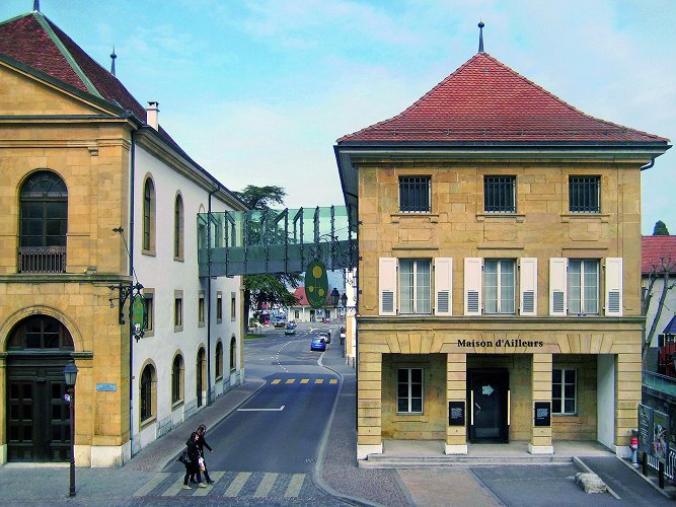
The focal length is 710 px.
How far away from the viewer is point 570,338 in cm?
2226

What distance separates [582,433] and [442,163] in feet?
33.4

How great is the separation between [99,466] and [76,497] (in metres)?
2.99

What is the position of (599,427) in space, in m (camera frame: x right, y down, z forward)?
(8.65, 5.75, 23.47)

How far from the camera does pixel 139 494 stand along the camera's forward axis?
19.1m

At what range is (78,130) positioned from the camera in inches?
885

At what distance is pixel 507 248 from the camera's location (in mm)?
22519

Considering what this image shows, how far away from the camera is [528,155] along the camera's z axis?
2230 cm

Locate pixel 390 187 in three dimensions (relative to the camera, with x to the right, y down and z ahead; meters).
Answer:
(1.68, -2.12, 22.61)

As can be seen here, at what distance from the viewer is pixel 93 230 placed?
2237cm

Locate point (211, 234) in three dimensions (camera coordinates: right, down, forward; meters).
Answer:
(-6.01, -0.89, 33.65)

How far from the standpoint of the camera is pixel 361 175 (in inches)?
890

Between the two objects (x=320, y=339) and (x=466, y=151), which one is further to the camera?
(x=320, y=339)

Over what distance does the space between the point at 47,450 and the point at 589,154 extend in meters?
19.3

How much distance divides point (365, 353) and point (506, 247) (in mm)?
5573

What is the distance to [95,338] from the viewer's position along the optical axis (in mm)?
21948

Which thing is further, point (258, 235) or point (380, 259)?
point (258, 235)

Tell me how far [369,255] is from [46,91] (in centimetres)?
1144

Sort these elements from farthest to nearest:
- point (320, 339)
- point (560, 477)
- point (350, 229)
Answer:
point (320, 339)
point (350, 229)
point (560, 477)

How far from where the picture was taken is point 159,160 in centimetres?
2664

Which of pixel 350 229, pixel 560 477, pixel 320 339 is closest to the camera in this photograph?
pixel 560 477

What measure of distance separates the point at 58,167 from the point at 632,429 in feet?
65.1

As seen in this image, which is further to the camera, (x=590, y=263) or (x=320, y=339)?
(x=320, y=339)
